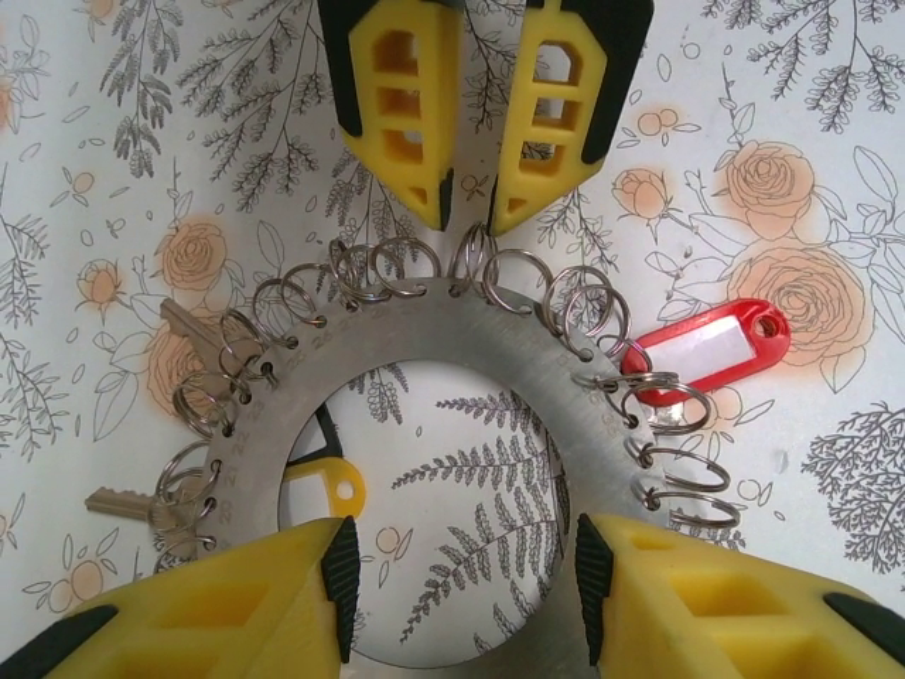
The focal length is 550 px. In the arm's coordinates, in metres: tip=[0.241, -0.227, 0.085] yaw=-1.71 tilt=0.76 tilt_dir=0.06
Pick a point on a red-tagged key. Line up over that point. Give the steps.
Red-tagged key: at (740, 338)
Going straight down, the gripper lands at: (514, 526)
Gap right in the image: about 0.069 m
Gap up in the image: about 0.051 m
Image right, in the arm's axes = (cos(yaw), sin(yaw)) = (cos(-1.71), sin(-1.71)) = (-0.139, -0.990)
Image up, in the arm's axes = (-sin(yaw), cos(yaw)) = (0.990, -0.139)
Move = gap right * image right + gap up * image up = 0.069 * (-0.139, -0.990) + 0.051 * (0.990, -0.139) = (0.041, -0.075) m
Target = tip + move = (0.241, -0.227) + (0.041, -0.075) = (0.282, -0.302) m
Distance to move = sqrt(0.041^2 + (-0.075)^2) = 0.085 m
Lined up before the move (within 0.02 m)? 0.085 >= 0.02, so no
